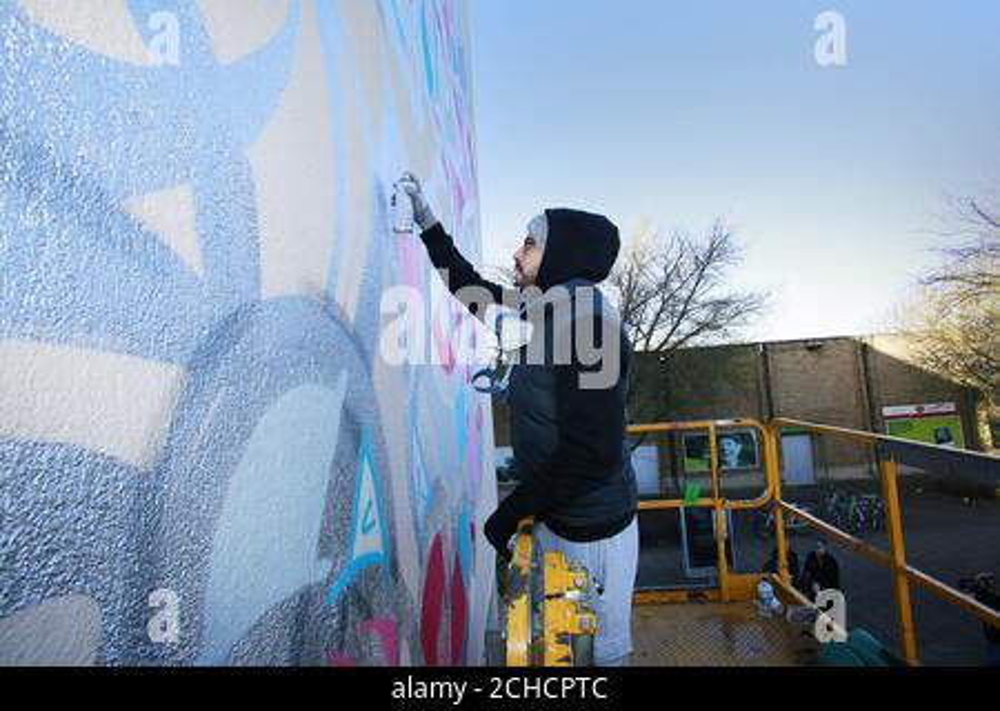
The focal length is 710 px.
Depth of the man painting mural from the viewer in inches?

80.7 inches

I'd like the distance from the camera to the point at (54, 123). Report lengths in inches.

39.1 inches

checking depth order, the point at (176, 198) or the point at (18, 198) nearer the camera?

the point at (18, 198)

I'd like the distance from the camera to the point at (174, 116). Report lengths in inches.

46.4 inches

